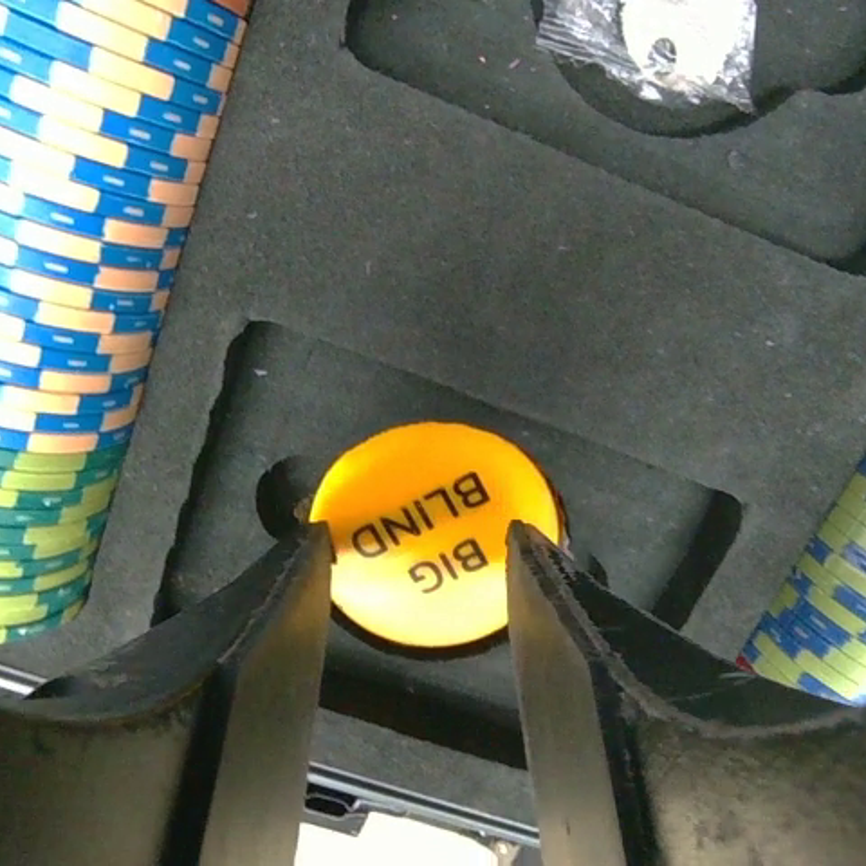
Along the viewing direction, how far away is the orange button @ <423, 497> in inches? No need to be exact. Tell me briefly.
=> Approximately 6 inches.
